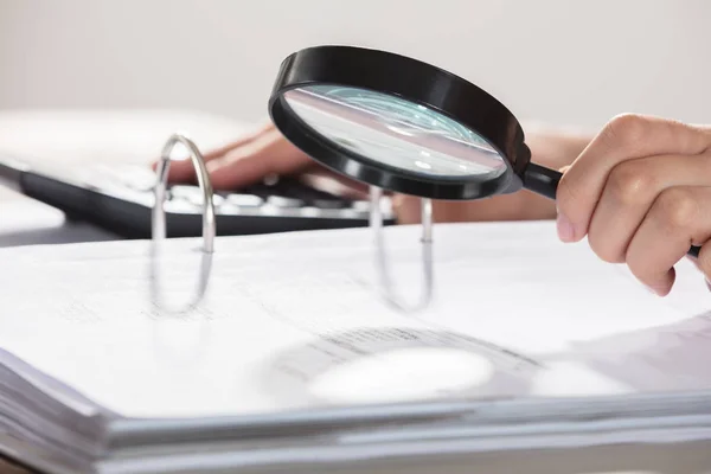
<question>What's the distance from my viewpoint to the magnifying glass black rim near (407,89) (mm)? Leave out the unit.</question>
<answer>571</answer>
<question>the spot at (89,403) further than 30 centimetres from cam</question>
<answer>yes</answer>
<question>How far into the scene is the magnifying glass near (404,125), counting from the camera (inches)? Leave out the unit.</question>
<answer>24.5</answer>
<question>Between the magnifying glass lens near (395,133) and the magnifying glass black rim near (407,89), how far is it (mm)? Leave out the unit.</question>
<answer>68</answer>
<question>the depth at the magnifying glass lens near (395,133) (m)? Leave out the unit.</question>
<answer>0.638</answer>
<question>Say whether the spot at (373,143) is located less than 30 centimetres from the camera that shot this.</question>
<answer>no</answer>
